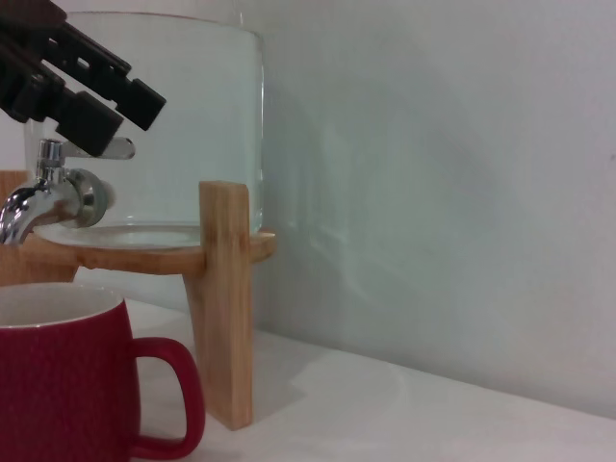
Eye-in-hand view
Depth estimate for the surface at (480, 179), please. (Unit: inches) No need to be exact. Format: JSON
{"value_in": 16}
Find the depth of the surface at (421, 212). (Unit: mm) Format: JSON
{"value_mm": 431}
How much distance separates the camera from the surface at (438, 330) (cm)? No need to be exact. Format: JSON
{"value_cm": 44}
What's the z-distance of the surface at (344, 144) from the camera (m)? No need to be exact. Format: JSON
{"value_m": 0.46}
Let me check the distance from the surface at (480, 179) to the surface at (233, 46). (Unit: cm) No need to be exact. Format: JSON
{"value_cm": 19}
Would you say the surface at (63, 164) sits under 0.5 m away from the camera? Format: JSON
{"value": true}
